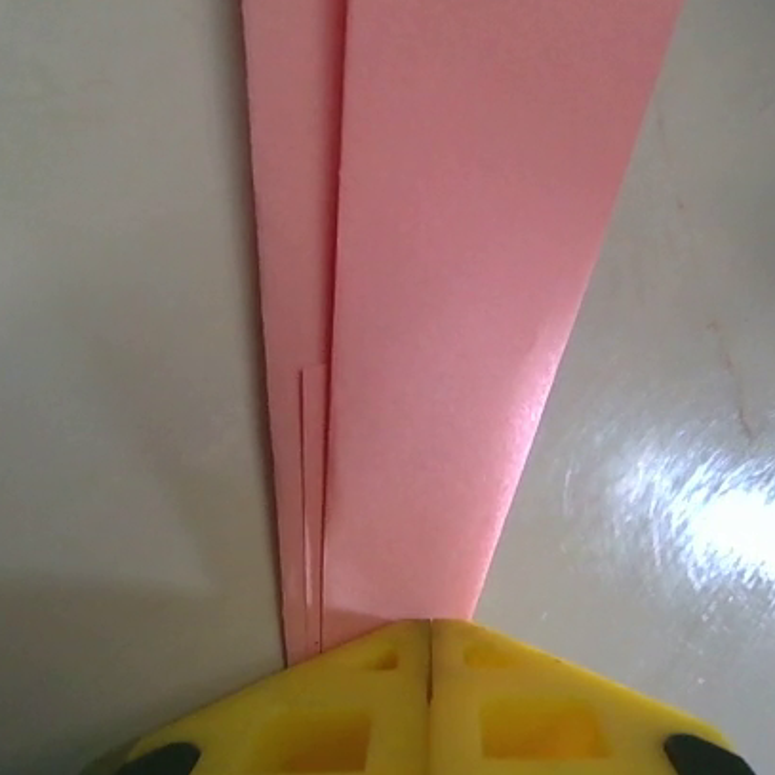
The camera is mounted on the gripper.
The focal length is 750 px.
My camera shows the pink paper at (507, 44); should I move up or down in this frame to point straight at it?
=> Up
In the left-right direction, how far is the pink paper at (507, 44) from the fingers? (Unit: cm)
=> Right by 0.8 centimeters
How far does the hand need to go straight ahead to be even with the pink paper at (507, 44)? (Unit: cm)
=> 1.6 centimeters
